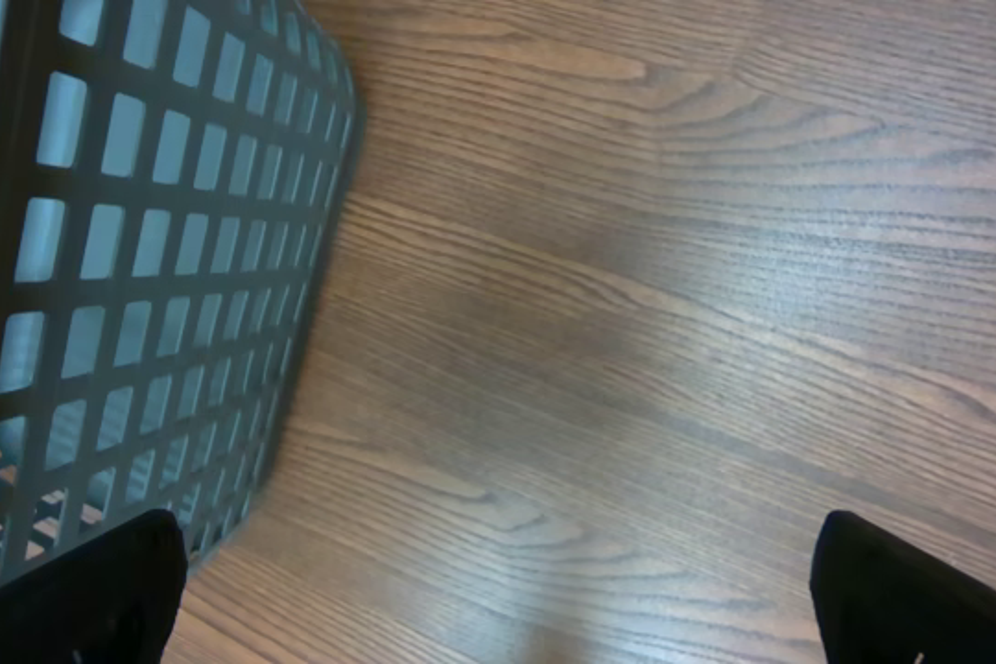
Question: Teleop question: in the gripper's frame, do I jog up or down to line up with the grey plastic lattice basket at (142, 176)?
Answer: up

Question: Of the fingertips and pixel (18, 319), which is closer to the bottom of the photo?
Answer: the fingertips

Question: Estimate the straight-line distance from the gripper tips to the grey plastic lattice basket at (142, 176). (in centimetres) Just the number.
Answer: 18.6

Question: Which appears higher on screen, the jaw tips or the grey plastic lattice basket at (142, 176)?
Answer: the grey plastic lattice basket at (142, 176)

